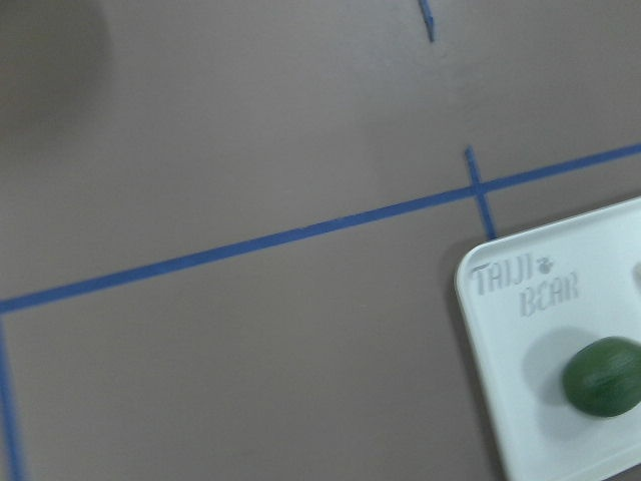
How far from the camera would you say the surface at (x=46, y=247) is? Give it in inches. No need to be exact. 14 inches
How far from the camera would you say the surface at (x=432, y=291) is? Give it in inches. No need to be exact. 16 inches
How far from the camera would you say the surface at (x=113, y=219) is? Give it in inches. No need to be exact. 14 inches
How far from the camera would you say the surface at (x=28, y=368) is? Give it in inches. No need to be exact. 14 inches
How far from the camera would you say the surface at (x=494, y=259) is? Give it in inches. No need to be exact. 16 inches
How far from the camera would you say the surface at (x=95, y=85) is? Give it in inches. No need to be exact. 15 inches
